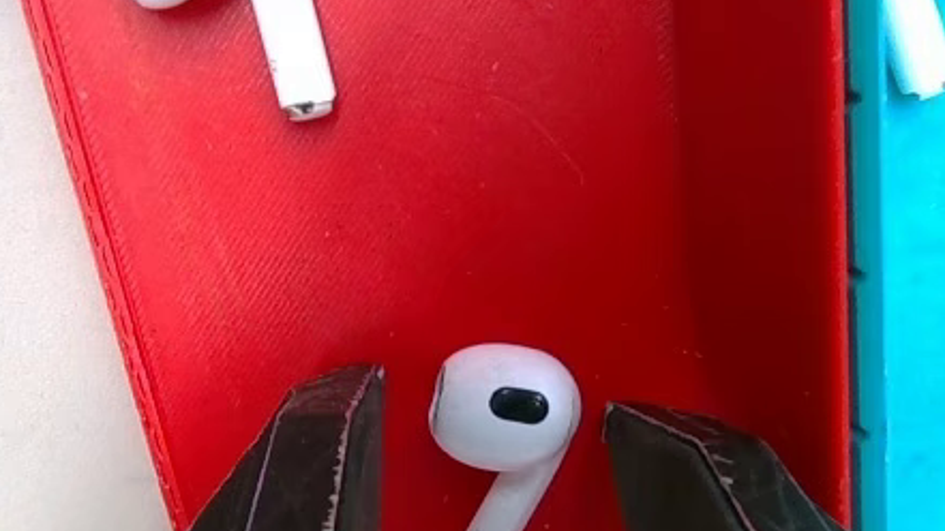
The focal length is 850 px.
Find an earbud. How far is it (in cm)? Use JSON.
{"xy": [504, 405], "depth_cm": 10.0}
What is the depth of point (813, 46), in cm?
7.5
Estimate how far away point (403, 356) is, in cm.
10.4
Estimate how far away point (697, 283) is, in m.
0.104
